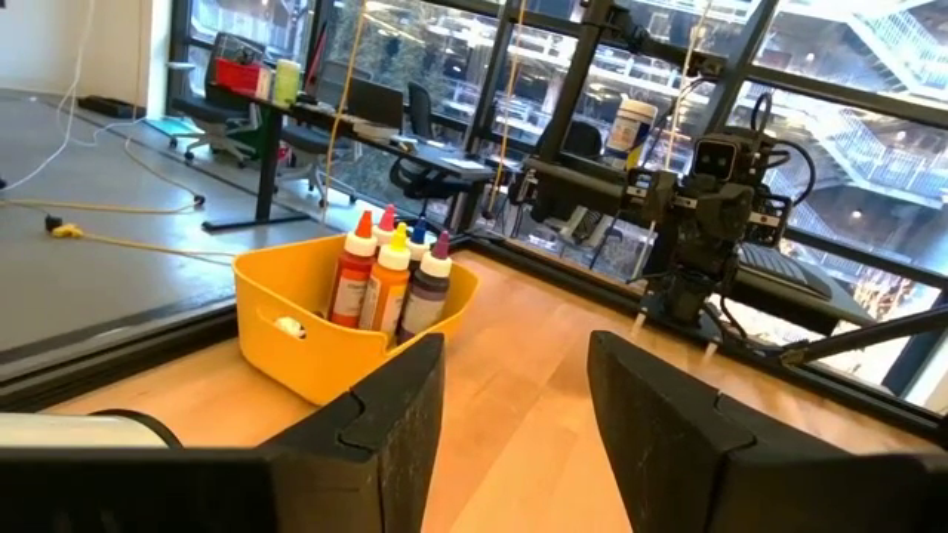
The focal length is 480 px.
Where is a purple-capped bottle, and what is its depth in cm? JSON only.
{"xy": [422, 311], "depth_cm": 44.5}
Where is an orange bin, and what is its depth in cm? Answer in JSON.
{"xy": [285, 274], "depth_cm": 42.2}
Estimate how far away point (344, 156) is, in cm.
390.2
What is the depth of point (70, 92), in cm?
372.8
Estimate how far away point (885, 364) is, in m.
2.932
